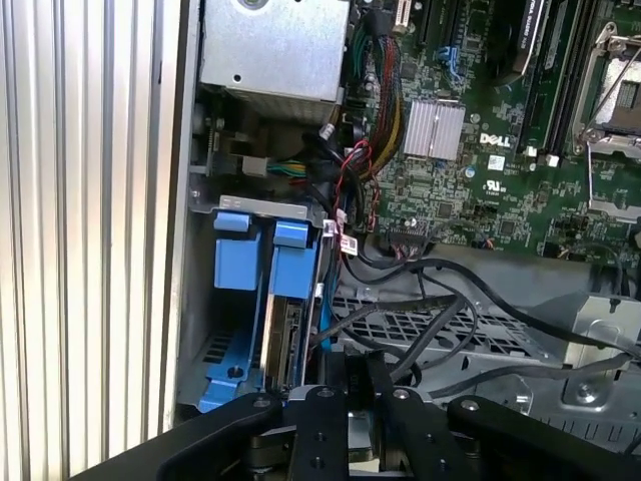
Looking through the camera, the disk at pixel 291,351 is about 0.221 metres away.
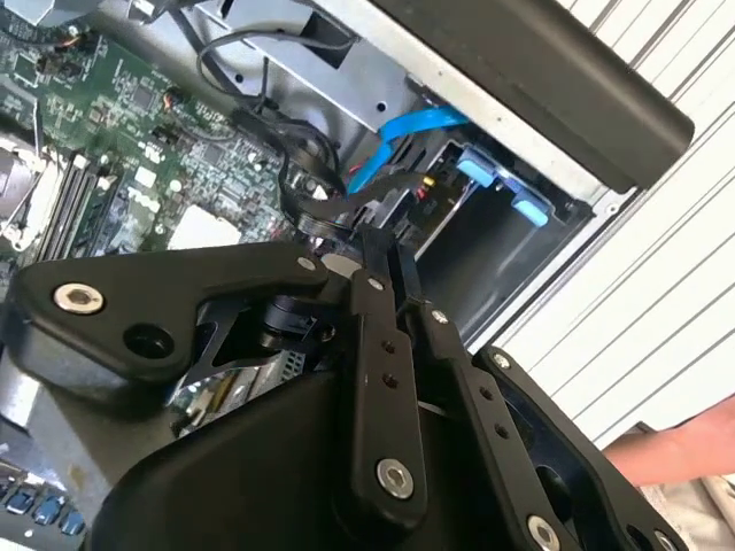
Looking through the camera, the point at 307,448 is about 0.072 metres away.
